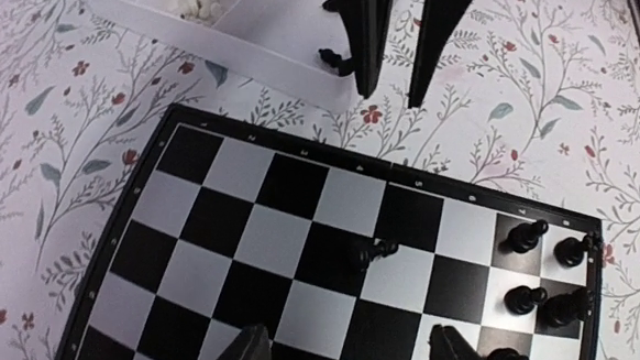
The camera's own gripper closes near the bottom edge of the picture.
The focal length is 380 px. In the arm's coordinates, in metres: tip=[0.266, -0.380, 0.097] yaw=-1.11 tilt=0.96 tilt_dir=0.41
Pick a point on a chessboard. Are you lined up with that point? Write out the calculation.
Chessboard: at (235, 221)
Where the gripper would land if lowered straight down: (339, 345)
Error right in the image ≈ -0.053 m
Error up in the image ≈ 0.060 m
Image right, in the arm's axes = (cos(yaw), sin(yaw)) = (cos(-1.11), sin(-1.11)) = (0.445, -0.896)
Image up, in the arm's axes = (-sin(yaw), cos(yaw)) = (0.896, 0.445)
Move = error right × image right + error up × image up = -0.053 × (0.445, -0.896) + 0.060 × (0.896, 0.445) = (0.030, 0.074) m
Target = tip + move = (0.266, -0.380) + (0.030, 0.074) = (0.296, -0.306) m
Length of the move = √(0.030² + 0.074²) = 0.080 m
Lined up (within 0.02 m)? 0.080 ≥ 0.02, so no
